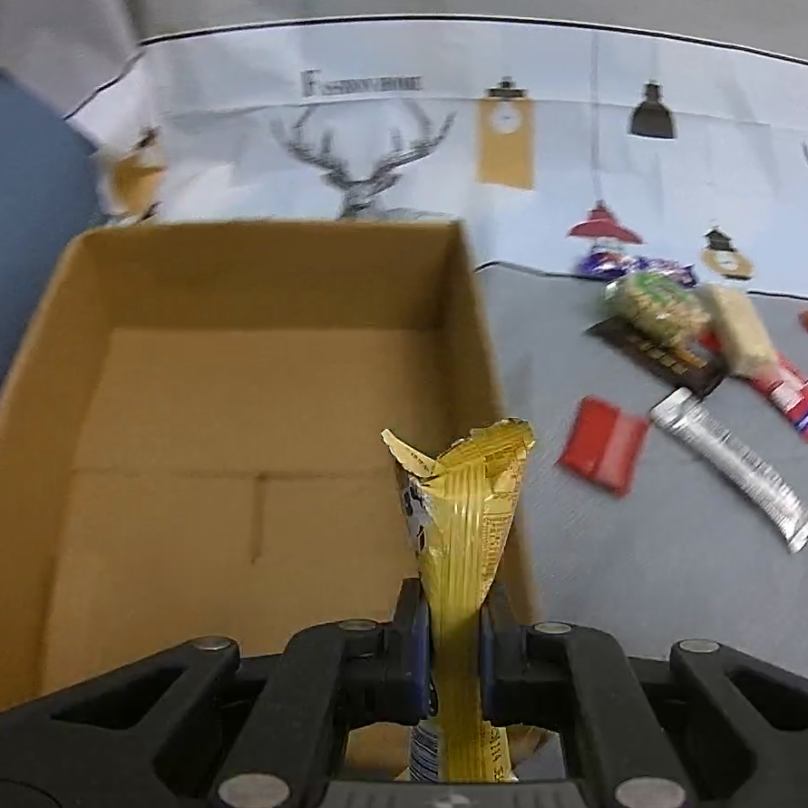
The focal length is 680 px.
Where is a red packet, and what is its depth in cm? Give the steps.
Location: (603, 446)
Opposite edges: (570, 433), (637, 457)
Size in pixels = sqrt((637 - 570)^2 + (457 - 433)^2) = 71 px
True size: about 5.3 cm
Distance from the camera = focal length * true size / size in pixels = 680 * 5.3 / 71 = 50.8 cm
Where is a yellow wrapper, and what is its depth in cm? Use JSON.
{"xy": [457, 496], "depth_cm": 13.1}
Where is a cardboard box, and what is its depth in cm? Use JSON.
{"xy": [185, 467], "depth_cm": 42.4}
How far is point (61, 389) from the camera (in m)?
0.389
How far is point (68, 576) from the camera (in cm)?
36.2
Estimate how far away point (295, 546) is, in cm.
40.1
